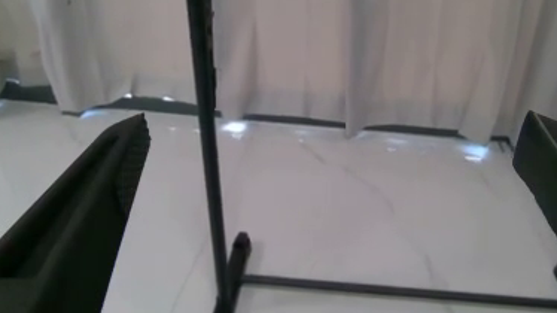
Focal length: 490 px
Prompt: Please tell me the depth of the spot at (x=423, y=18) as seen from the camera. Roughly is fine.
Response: 140 centimeters

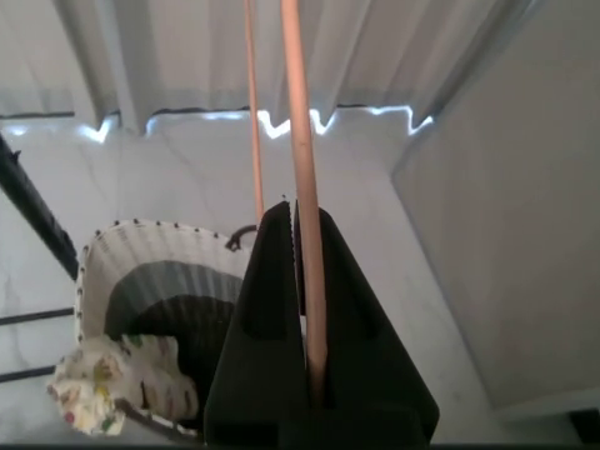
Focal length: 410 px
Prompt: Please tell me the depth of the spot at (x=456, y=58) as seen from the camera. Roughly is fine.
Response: 142 centimeters

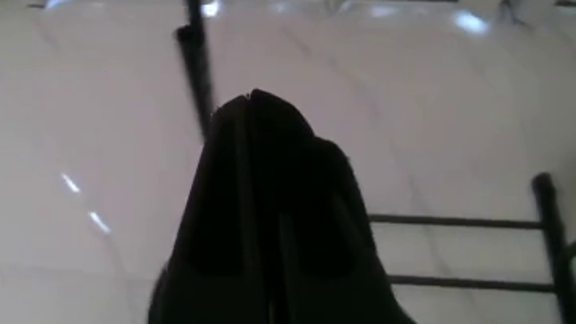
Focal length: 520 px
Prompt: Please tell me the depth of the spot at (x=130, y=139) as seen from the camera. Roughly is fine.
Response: 137 centimeters

